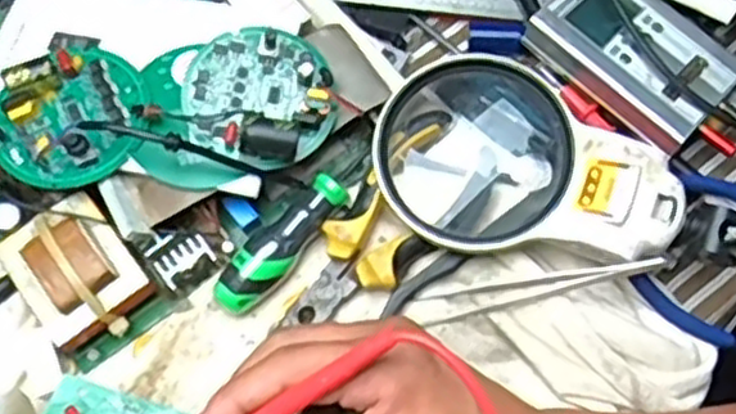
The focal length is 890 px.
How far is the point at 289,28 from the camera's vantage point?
45.0 cm

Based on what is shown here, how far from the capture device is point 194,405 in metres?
0.433

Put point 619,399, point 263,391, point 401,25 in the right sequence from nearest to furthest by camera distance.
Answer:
point 263,391 < point 619,399 < point 401,25

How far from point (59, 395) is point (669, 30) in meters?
0.341

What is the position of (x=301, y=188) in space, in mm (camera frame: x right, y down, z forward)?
(-32, -10, 445)

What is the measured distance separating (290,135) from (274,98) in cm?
2.7

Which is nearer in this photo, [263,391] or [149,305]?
[263,391]

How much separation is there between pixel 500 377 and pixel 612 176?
0.106m

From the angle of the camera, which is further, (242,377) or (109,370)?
(109,370)

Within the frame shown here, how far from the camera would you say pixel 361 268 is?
428 mm

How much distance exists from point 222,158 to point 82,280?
8.1 cm

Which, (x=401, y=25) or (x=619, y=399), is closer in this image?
(x=619, y=399)

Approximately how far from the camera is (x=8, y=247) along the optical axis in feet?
1.396

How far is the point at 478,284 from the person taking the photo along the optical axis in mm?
426

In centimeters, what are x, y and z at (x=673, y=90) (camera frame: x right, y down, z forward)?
(15.8, -6.0, 44.2)

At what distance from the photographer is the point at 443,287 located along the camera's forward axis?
1.411 feet

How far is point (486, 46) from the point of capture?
49.7 cm

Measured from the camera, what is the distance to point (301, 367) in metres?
0.350

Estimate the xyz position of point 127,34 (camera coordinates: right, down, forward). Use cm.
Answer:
(-11.9, -8.7, 45.4)

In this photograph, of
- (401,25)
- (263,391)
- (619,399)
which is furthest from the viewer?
(401,25)

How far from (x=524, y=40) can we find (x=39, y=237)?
259 mm

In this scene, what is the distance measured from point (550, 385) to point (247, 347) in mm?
145

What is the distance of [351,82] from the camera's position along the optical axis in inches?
17.53
